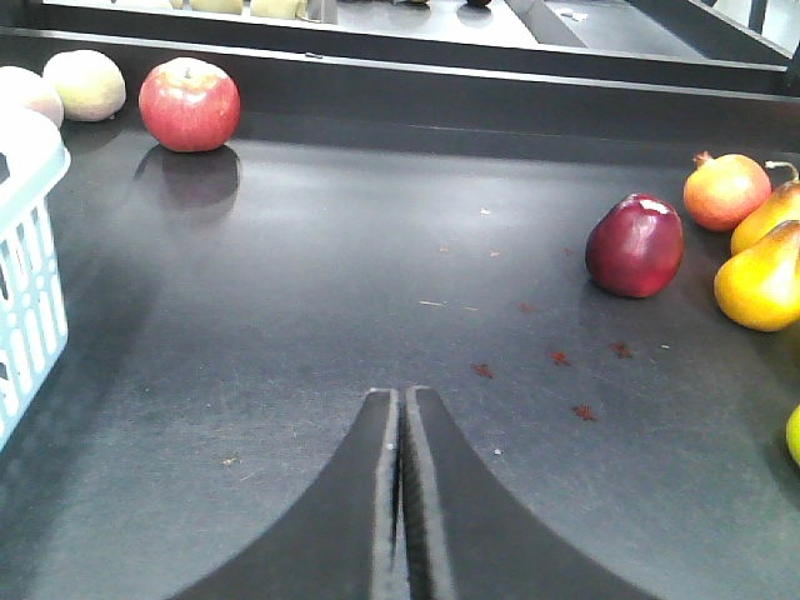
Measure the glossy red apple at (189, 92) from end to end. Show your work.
Actual span: about 9.8 cm
Endpoints: (189, 58), (189, 151)
Span in pixels = 151 - 58 = 93 px
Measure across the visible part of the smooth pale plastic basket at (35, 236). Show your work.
Actual span: about 17.1 cm
Endpoints: (35, 111), (35, 394)
Span in pixels = 394 - 111 = 283 px
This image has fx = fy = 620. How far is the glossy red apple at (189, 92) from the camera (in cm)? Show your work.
Distance = focal length * actual span / span in pixels = 620 * 9.8 / 93 = 65.3 cm
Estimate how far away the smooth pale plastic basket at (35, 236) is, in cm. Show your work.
Distance = focal length * actual span / span in pixels = 620 * 17.1 / 283 = 37.5 cm
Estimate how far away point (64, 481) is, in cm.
35.0
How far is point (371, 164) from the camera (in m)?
0.71
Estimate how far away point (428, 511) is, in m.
0.08
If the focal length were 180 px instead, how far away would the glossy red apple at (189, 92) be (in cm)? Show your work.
Distance = focal length * actual span / span in pixels = 180 * 9.8 / 93 = 19.0 cm
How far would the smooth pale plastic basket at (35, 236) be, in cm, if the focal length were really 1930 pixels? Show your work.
Distance = focal length * actual span / span in pixels = 1930 * 17.1 / 283 = 116.6 cm
